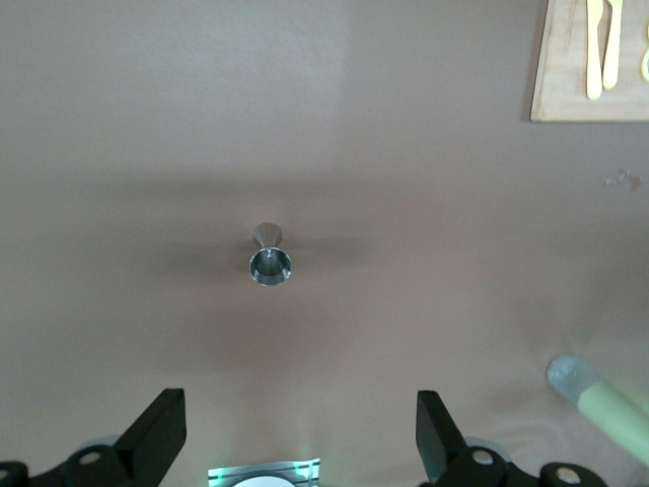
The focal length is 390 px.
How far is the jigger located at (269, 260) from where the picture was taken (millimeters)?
approximately 464 millimeters

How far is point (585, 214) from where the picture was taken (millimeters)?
approximately 642 millimeters

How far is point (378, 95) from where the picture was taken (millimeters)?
approximately 516 millimeters

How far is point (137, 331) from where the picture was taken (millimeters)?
approximately 567 millimeters

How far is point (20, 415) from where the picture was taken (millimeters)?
approximately 578 millimeters

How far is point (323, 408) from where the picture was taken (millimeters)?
approximately 681 millimeters

